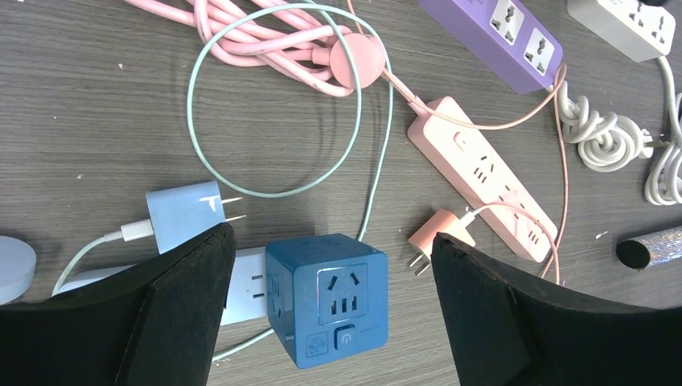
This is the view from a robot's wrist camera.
> Counting pixel columns from the left edge, does the pink power strip come before the middle column?
[A] no
[B] yes
[A]
> To shift a zoomed-in viewing window from the dark blue socket cube at pixel x=327, y=271 over to the pink power strip, would the window move right or left?
[A] left
[B] right
[B]
> If a torch held at the camera lights two identical objects, which ends up lit more strongly, the dark blue socket cube at pixel x=327, y=271 or the pink power strip?
[A] the pink power strip
[B] the dark blue socket cube
[B]
